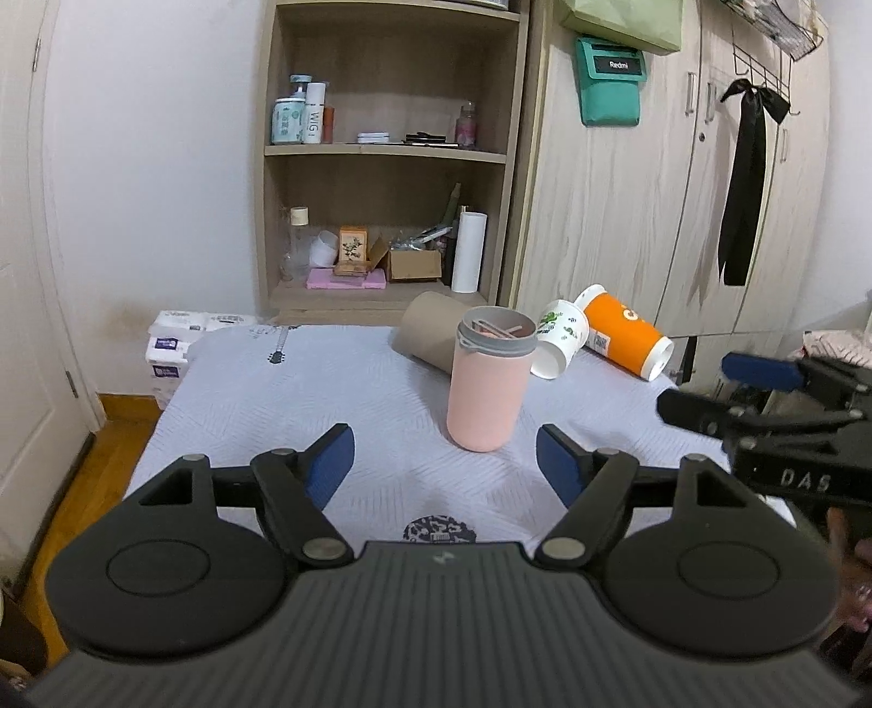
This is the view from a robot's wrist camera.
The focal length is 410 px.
If I flick the teal holder at (610, 69) sideways toward whichever left-or-right border of the image is farthest, does it go right or left?
left

Suppose something hits the pink cup at (491, 367) on the side opposite the orange paper cup at (622, 335). Does the pink cup at (491, 367) move left or right in the image?
right

